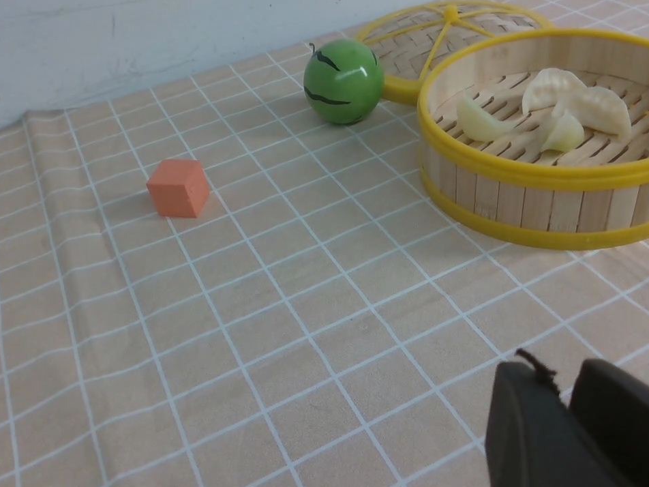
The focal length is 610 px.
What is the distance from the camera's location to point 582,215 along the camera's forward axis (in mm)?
419

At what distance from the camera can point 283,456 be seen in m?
0.35

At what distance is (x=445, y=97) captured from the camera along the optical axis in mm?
532

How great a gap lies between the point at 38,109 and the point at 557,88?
21.86 inches

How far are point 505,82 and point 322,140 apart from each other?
0.568ft

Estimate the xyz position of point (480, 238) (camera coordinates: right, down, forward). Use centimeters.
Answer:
(11.6, -0.4, 46.0)

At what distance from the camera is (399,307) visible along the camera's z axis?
42.0 cm

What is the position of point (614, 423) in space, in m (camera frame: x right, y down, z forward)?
(0.045, 0.028, 0.096)

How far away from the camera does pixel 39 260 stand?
0.51 meters

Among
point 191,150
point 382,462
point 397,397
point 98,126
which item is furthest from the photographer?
point 98,126

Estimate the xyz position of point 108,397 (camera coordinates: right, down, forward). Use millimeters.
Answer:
(-140, 99, 395)

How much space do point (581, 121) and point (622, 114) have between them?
28 millimetres

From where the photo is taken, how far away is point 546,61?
55.9 centimetres

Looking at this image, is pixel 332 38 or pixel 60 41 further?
pixel 332 38

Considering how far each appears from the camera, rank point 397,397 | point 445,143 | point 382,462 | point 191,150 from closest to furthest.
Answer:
point 382,462 → point 397,397 → point 445,143 → point 191,150

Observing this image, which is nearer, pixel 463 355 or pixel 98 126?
pixel 463 355

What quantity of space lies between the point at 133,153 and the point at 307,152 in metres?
0.18

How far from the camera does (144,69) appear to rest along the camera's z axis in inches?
28.54

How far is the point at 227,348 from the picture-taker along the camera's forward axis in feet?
1.36

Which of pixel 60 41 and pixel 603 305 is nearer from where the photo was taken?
pixel 603 305

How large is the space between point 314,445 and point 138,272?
21.3 cm

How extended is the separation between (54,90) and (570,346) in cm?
60.7

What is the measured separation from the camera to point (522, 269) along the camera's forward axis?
0.43 metres
